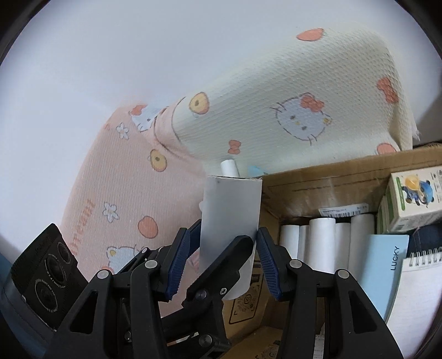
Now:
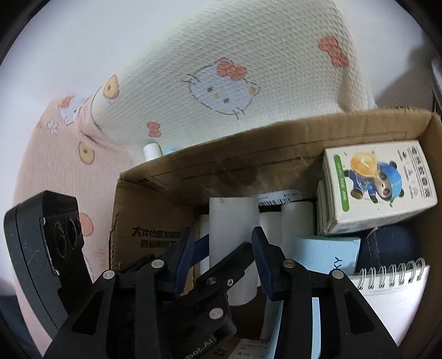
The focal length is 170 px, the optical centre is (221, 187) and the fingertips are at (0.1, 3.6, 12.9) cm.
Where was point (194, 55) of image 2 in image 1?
[284, 87]
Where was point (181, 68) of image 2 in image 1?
[272, 96]
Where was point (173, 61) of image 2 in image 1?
[266, 89]
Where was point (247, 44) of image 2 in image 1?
[326, 82]
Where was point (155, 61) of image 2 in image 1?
[249, 87]
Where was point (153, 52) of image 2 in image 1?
[248, 78]
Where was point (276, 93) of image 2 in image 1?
[343, 124]
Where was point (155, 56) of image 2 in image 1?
[249, 83]
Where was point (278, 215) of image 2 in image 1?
[348, 225]
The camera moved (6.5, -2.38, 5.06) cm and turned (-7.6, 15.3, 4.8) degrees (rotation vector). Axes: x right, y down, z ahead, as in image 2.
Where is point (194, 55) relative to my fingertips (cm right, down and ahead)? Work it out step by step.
Same point in image 1: (284, 87)
Lens distortion: too large to triangulate
Depth: about 17.9 cm
Right of the camera: about -3.7 cm
Down from the camera: about -18.1 cm
From the fingertips = (right, down, depth) - fingertips = (-3.7, -18.1, 17.9) - (0.1, 3.6, 12.9) = (-3.8, -21.7, 5.0) cm
Between the fingers? no
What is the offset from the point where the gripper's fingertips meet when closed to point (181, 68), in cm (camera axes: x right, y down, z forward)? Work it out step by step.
Same point in image 1: (272, 96)
Lens distortion: too large to triangulate
Depth: about 19.9 cm
Right of the camera: about -6.0 cm
Down from the camera: about -17.5 cm
From the fingertips = (right, down, depth) - fingertips = (-6.0, -17.5, 19.9) - (0.1, 3.6, 12.9) = (-6.1, -21.1, 7.0) cm
Between the fingers? no
